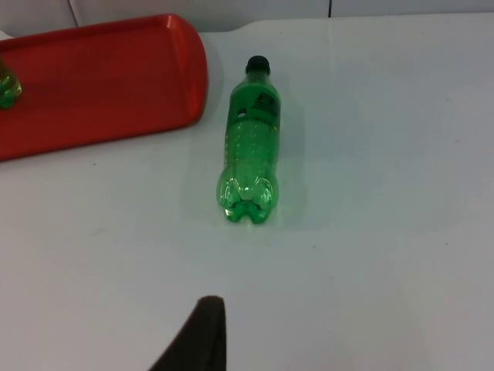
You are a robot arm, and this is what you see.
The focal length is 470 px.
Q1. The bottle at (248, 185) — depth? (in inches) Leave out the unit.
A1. 17.9

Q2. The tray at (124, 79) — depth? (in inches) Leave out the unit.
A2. 25.8

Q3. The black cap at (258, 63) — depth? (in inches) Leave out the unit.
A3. 23.5

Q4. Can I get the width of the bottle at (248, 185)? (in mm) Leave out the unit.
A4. 57

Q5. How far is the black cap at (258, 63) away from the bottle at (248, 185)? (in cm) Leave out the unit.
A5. 21.2

